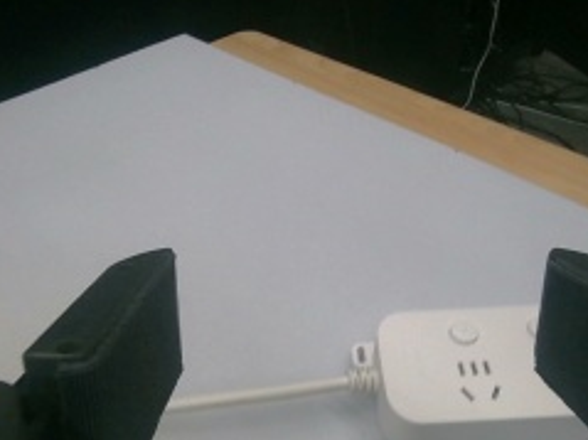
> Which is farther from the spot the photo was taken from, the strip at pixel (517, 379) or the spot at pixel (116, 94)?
That would be the spot at pixel (116, 94).
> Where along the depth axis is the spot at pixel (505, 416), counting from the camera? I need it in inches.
I'd estimate 9.4 in.
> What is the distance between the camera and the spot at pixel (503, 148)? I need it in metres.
About 0.492 m from the camera.
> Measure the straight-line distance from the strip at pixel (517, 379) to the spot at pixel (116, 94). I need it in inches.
About 18.7 in, straight-line.
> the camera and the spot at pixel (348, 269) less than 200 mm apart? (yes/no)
no
